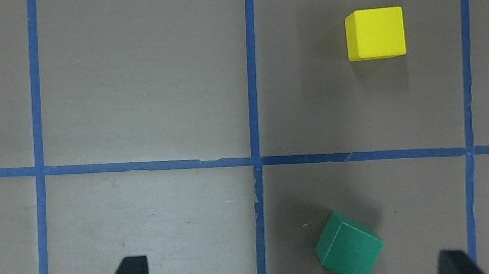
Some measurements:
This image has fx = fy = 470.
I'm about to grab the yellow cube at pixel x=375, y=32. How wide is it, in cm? 6.4 cm.
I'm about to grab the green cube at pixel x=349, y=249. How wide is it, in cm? 6.5 cm.
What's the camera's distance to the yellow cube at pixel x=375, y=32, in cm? 48.2 cm.
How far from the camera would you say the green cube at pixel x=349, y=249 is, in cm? 48.0 cm.
